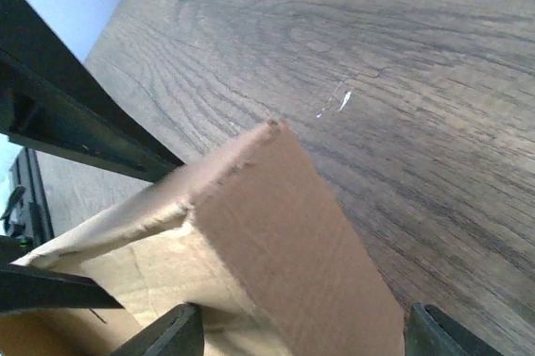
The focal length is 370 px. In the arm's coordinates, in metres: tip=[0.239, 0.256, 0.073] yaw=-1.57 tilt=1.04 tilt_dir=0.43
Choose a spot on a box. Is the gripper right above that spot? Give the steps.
Box: at (242, 235)
Going straight down, the gripper lands at: (304, 326)
Offset right in the picture ≈ 0.000 m
Offset up in the picture ≈ 0.018 m
Picture right, in the arm's axes = (cos(yaw), sin(yaw)) = (cos(-1.57), sin(-1.57)) = (0.001, -1.000)
Picture up, in the arm's axes = (-sin(yaw), cos(yaw)) = (1.000, 0.001)
Move = offset right · picture right + offset up · picture up = 0.000 · (0.001, -1.000) + 0.018 · (1.000, 0.001) = (0.018, 0.000) m
New position = tip + move = (0.239, 0.256) + (0.018, 0.000) = (0.257, 0.256) m
Distance to move = √(0.018² + 0.000²) = 0.018 m
Lined up (within 0.02 m)? 0.018 < 0.02, so yes
